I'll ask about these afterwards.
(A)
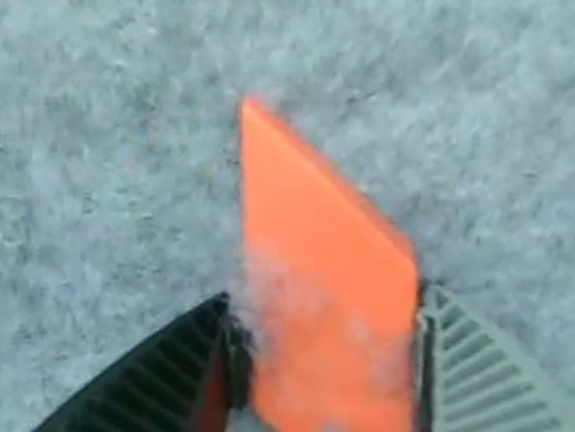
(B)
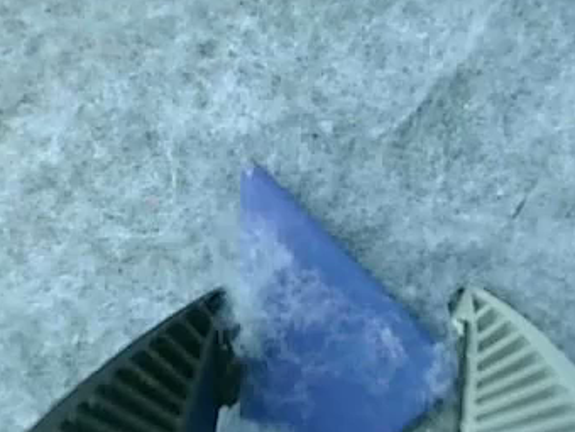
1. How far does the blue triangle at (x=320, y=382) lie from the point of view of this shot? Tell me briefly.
I'd say 11.8 centimeters.
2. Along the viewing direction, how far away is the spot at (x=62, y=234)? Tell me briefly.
12.2 centimeters from the camera.
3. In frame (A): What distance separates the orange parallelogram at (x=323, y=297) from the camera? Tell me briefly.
Close to 11.7 centimeters.
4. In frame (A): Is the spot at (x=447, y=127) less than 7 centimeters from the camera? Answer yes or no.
No.
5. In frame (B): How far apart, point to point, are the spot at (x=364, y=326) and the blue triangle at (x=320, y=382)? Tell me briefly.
Roughly 1.1 centimeters.
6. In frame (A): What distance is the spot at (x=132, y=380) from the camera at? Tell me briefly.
Somewhere near 10.5 centimeters.
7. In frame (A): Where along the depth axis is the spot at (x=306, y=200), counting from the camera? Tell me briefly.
Estimated at 11.4 centimeters.
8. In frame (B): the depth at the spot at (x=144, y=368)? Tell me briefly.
It's roughly 10.7 centimeters from the lens.
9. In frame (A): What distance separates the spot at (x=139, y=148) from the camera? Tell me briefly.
Approximately 11.8 centimeters.
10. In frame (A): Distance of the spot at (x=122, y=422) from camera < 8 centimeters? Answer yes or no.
No.
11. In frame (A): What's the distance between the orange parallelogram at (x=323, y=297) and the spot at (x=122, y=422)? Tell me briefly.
3.5 centimeters
